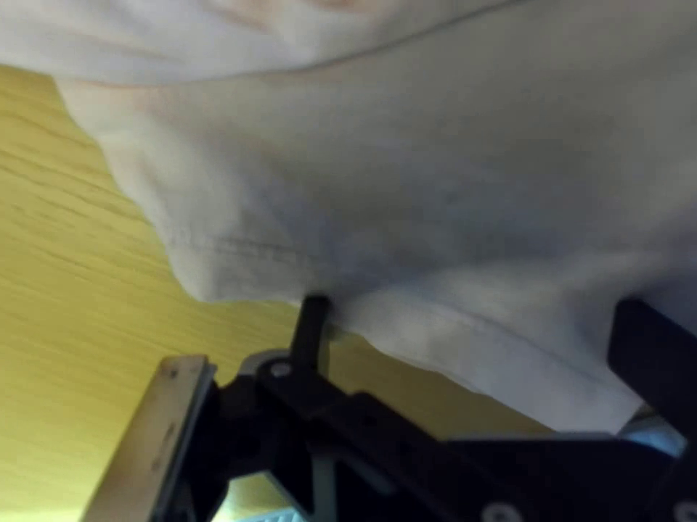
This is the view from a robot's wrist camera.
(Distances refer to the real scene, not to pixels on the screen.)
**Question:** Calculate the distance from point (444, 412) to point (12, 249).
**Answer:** 145 mm.

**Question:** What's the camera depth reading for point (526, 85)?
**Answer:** 126 mm.

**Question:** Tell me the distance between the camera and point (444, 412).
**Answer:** 179 mm.

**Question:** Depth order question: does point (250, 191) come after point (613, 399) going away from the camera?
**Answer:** No.

